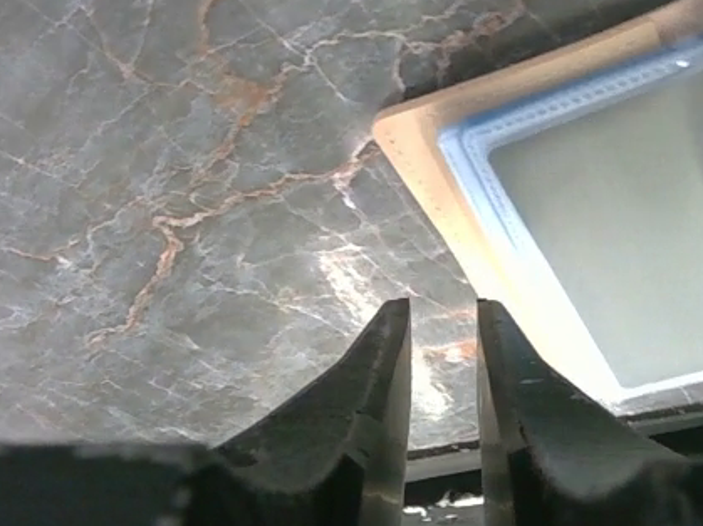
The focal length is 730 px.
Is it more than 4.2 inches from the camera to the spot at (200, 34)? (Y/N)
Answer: Y
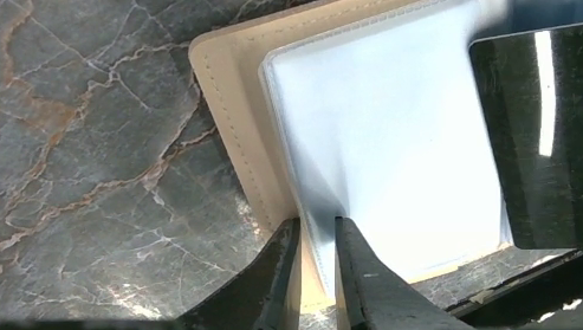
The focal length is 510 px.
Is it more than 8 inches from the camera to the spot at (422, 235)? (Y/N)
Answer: N
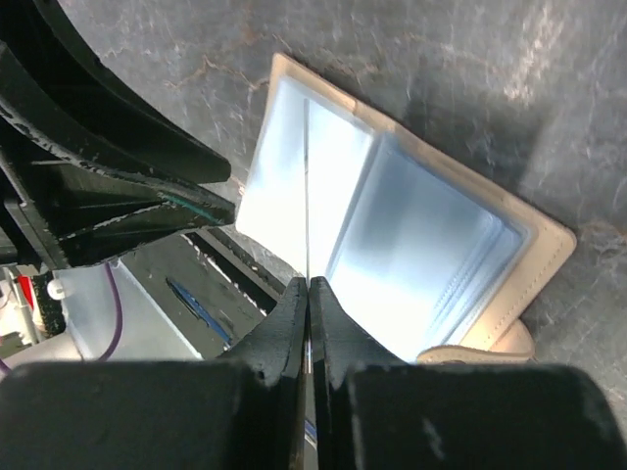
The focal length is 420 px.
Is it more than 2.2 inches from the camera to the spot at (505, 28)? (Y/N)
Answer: Y
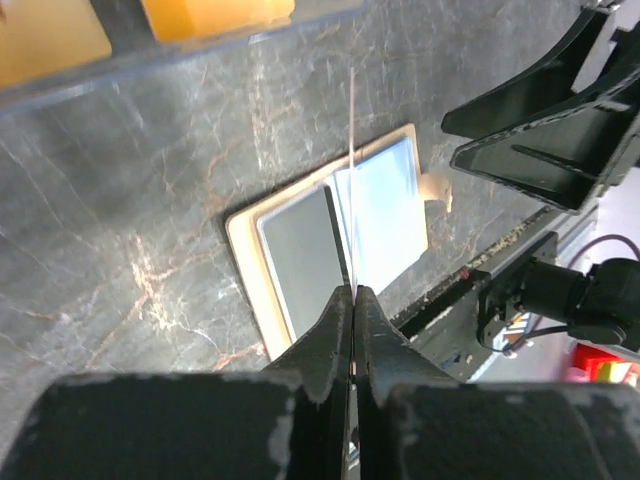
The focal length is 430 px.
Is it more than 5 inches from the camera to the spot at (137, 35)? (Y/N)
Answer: Y
